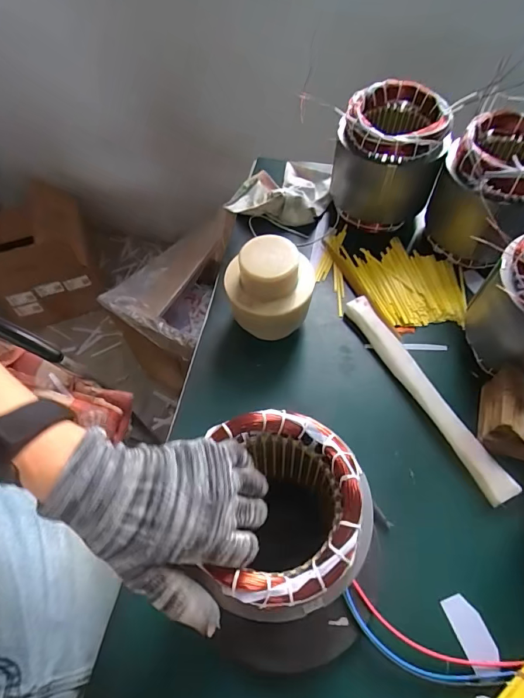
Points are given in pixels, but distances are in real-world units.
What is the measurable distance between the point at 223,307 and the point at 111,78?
0.863 metres

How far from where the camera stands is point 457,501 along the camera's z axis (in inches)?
18.26

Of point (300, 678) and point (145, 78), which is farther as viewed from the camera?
point (145, 78)

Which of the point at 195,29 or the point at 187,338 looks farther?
the point at 187,338

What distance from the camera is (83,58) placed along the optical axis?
3.490ft

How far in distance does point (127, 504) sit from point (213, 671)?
9.81 inches

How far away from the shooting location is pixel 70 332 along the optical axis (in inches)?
56.89

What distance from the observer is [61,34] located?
1.021m

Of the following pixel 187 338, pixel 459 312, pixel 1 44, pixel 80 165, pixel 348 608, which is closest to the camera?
pixel 348 608

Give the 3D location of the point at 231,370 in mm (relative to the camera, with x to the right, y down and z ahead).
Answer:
(-42, 30, 583)

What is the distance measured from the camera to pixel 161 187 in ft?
4.591

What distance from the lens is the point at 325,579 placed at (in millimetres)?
280

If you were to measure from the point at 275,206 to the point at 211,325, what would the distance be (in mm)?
234

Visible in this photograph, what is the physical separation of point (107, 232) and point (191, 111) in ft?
2.574

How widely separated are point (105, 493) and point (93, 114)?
52.09 inches

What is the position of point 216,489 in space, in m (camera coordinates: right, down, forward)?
(-0.031, 0.095, 0.281)

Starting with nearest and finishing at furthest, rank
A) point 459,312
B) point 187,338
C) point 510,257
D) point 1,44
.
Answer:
point 510,257
point 459,312
point 187,338
point 1,44

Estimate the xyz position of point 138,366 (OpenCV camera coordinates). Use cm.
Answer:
(-42.7, 6.0, 143.8)

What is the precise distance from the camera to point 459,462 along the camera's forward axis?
1.596ft

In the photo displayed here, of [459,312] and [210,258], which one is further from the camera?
[210,258]

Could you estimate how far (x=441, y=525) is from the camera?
0.451 metres

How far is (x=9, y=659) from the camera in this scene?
0.322 meters

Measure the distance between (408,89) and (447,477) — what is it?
1.807 feet
